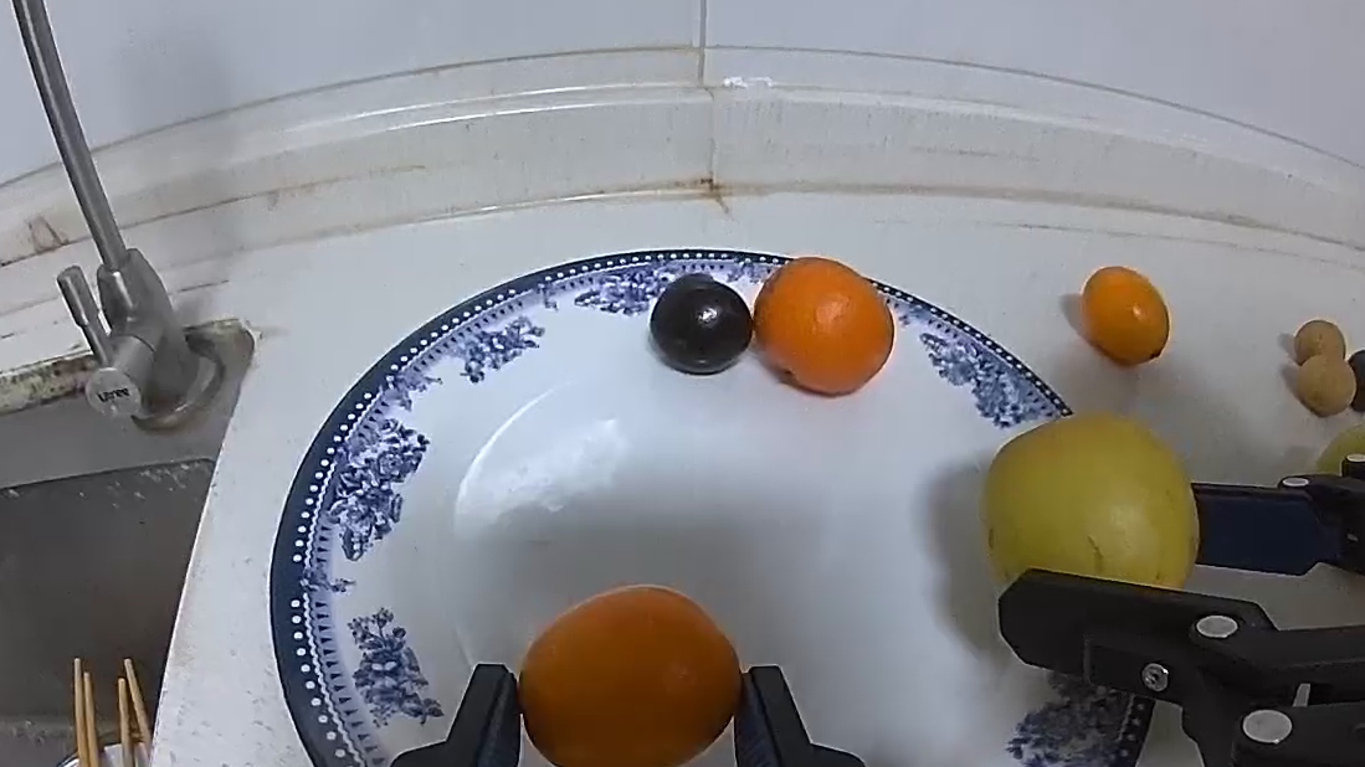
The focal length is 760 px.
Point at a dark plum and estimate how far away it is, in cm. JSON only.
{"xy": [698, 324], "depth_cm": 20.9}
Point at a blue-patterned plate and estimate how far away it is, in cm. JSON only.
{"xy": [338, 520], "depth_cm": 17.5}
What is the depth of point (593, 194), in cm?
30.1
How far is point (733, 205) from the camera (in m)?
0.300
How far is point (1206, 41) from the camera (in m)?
0.261
